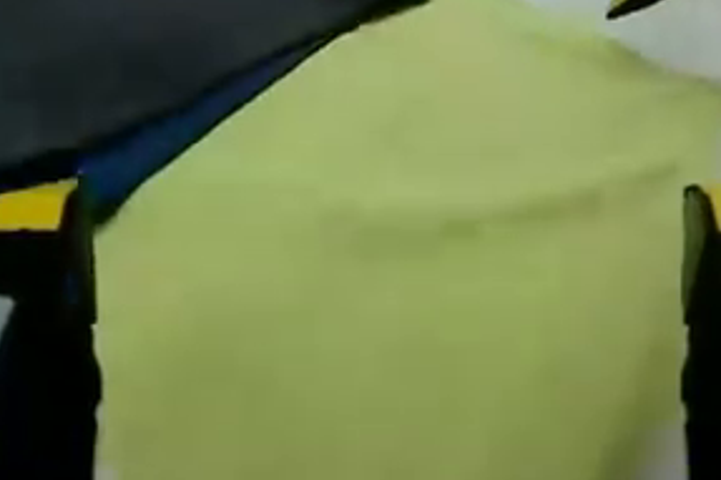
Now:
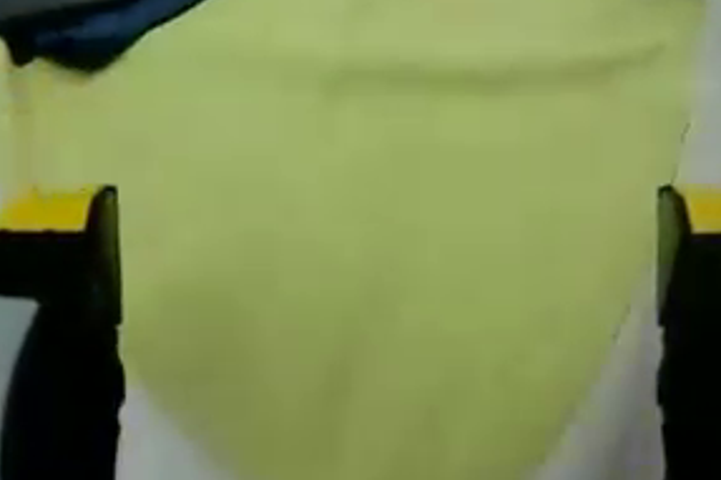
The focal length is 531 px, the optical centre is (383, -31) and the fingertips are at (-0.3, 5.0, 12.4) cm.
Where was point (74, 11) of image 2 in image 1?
[58, 155]
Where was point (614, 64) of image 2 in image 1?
[633, 177]
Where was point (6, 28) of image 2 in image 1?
out of view
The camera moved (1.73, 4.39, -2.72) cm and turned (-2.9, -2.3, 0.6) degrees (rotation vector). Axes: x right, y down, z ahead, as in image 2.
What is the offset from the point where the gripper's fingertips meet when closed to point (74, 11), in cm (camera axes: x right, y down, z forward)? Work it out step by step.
Same point in image 1: (58, 155)
Lens distortion: too large to triangulate
Depth ~ 19.4 cm
Right of the camera ~ -12.9 cm
Down from the camera ~ 1.7 cm
Offset = (right, down, depth) - fingertips = (-12.9, 1.7, 19.4) - (-0.3, 5.0, 12.4) = (-12.6, -3.3, 7.0) cm
Between the fingers? no
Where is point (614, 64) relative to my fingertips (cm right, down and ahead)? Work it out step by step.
Same point in image 1: (633, 177)
Lens distortion: too large to triangulate
Depth ~ 25.4 cm
Right of the camera ~ 11.9 cm
Down from the camera ~ 4.9 cm
Offset = (right, down, depth) - fingertips = (11.9, 4.9, 25.4) - (-0.3, 5.0, 12.4) = (12.2, -0.1, 13.0) cm
Between the fingers? no
